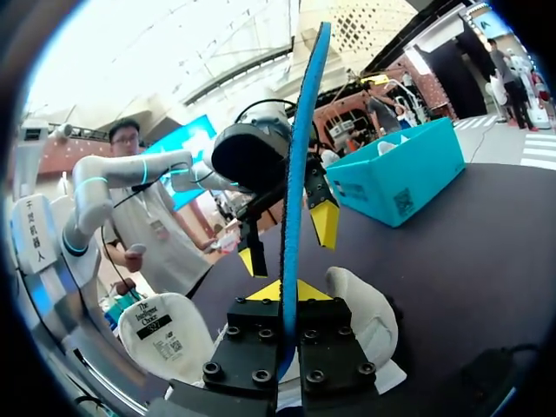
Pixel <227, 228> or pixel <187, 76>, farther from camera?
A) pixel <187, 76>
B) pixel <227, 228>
A

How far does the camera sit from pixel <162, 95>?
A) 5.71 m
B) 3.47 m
B

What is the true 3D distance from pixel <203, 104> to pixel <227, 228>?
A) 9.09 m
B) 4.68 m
B

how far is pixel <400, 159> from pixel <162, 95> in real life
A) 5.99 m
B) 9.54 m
A

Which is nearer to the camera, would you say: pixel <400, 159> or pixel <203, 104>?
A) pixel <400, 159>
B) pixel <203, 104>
A

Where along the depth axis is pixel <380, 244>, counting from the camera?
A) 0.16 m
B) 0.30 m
B

